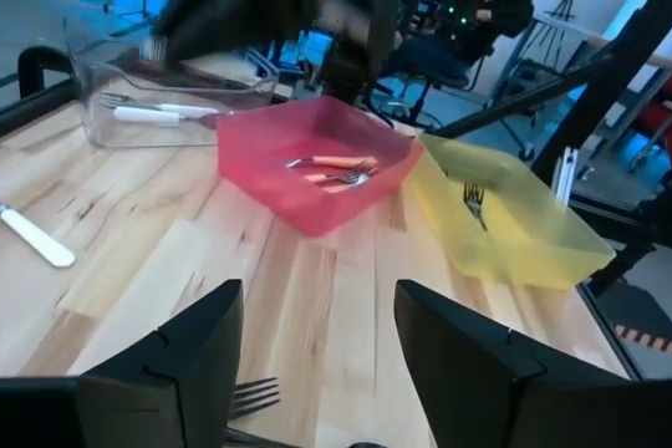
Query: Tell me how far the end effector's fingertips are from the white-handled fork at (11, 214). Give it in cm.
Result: Estimated at 34.5 cm.
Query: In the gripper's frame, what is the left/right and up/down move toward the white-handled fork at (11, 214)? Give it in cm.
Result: Shift 24.8 cm to the left and 5.3 cm down.
